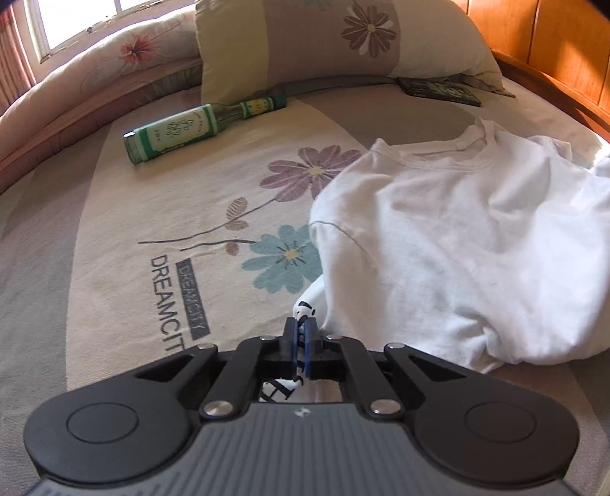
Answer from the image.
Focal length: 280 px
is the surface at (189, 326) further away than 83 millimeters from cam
Yes
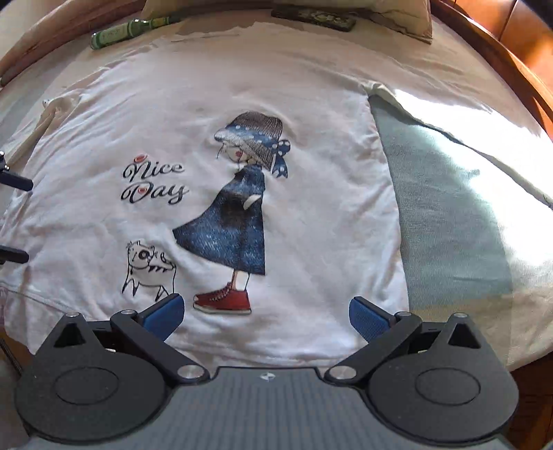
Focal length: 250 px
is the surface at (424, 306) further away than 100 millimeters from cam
Yes
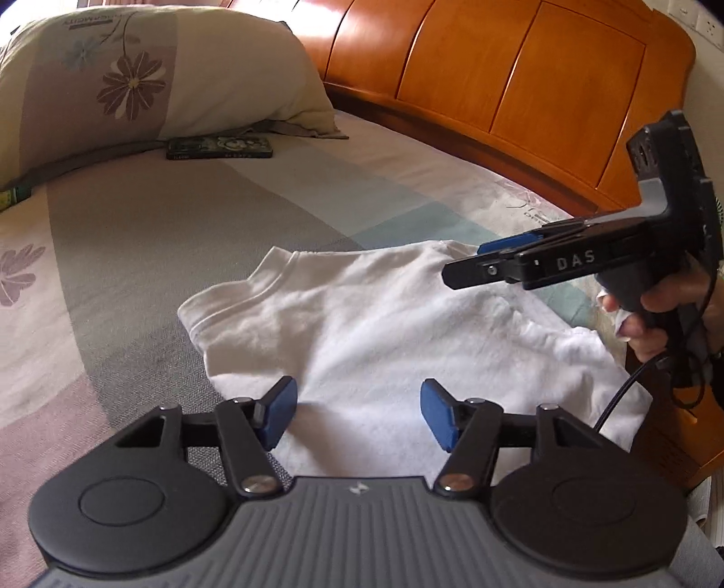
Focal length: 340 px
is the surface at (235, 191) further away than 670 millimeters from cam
No
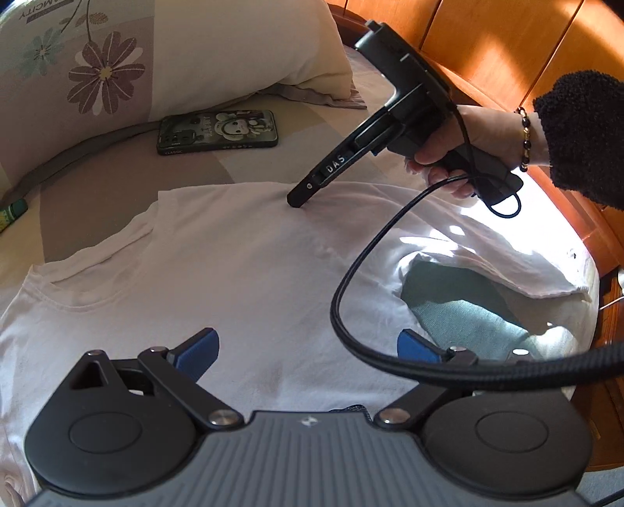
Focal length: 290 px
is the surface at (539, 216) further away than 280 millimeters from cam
Yes
